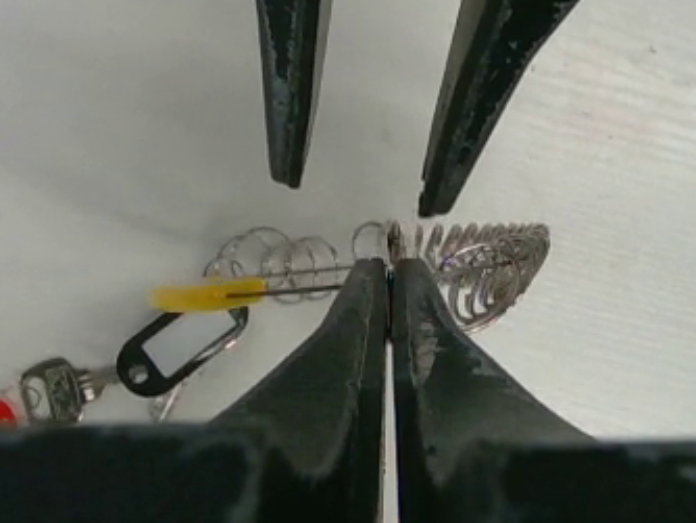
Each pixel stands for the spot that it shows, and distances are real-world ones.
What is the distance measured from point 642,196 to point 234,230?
0.485ft

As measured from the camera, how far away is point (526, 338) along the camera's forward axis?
29.3cm

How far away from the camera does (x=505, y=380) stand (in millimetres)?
90

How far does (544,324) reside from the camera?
0.961 ft

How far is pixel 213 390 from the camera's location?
29.6 cm

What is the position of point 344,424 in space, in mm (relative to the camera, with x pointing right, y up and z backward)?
(0, -15, -79)

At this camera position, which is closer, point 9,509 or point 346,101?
point 9,509

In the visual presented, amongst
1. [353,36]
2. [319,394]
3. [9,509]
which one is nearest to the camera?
[9,509]

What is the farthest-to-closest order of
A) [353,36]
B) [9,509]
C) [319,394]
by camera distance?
1. [353,36]
2. [319,394]
3. [9,509]

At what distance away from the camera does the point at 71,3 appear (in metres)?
0.288

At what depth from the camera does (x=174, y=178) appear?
0.291 meters

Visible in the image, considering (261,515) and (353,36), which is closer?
(261,515)

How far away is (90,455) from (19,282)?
11.01 inches

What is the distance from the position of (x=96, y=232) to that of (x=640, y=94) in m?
0.202

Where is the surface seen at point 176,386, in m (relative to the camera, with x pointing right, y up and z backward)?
(-0.059, -0.043, -0.294)

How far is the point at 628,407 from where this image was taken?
0.295 meters

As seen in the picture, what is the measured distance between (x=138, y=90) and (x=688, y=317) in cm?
21.5

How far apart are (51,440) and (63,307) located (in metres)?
0.273

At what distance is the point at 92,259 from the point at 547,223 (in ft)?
0.530

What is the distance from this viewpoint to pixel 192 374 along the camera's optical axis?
0.968 ft

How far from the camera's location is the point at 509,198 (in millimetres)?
290

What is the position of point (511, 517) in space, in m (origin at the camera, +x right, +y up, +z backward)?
(0.006, -0.010, -0.033)

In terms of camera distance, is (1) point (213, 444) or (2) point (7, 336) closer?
(1) point (213, 444)
